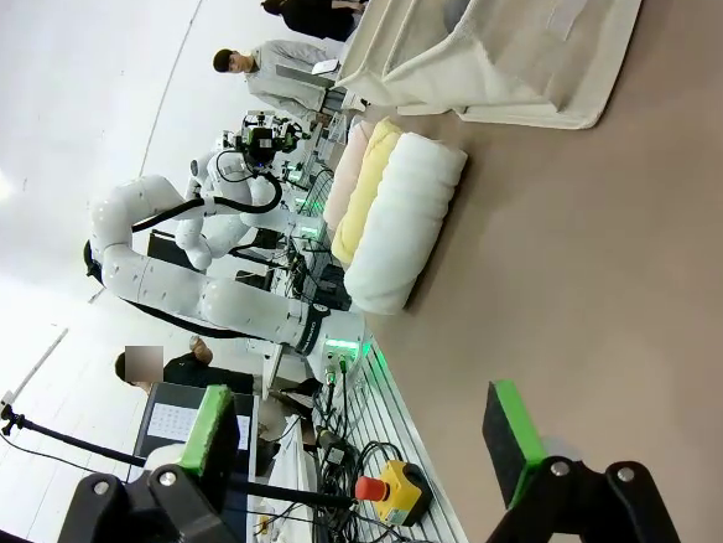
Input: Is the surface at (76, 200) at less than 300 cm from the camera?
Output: no
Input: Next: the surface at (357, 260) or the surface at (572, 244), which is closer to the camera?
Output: surface at (572, 244)
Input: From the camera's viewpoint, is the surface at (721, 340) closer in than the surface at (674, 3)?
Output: yes
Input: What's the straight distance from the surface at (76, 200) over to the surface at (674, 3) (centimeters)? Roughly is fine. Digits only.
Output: 527
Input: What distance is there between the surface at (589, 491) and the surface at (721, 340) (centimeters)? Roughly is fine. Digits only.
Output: 14
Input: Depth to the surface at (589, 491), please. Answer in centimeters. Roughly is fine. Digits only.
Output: 10
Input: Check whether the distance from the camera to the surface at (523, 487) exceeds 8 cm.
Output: yes
